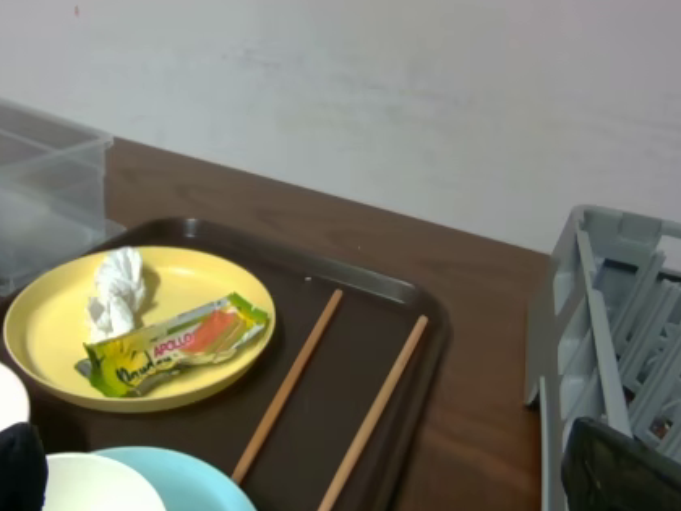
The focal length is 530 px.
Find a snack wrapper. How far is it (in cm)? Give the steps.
Location: (138, 359)
Edge pixels: (90, 378), (268, 316)
Size in pixels = √((268 - 90)² + (378 - 316)²) = 188 px
True size ≈ 12.7 cm
Distance from the camera = focal length × true size / size in pixels = 530 × 12.7 / 188 = 35.8 cm
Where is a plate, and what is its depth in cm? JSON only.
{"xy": [192, 276], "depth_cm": 44.3}
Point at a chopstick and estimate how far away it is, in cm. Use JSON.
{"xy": [380, 404], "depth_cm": 34.2}
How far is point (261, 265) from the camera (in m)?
0.486
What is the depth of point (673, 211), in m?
0.501
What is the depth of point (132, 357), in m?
0.339
